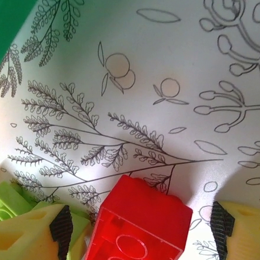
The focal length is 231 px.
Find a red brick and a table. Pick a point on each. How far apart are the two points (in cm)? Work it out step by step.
Red brick: pixel (143, 211), depth ≈ 8.5 cm
Table: pixel (243, 103), depth ≈ 7.1 cm
Difference in the image plane ≈ 5.0 cm
Depth difference = 8.5 - 7.1 = 1.4 cm
Distance = √(difference in the image plane² + depth difference²) = √(5.0² + 1.4²) = 5.2 cm
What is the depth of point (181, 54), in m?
0.07
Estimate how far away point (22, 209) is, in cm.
12.7
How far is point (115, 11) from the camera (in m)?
0.07
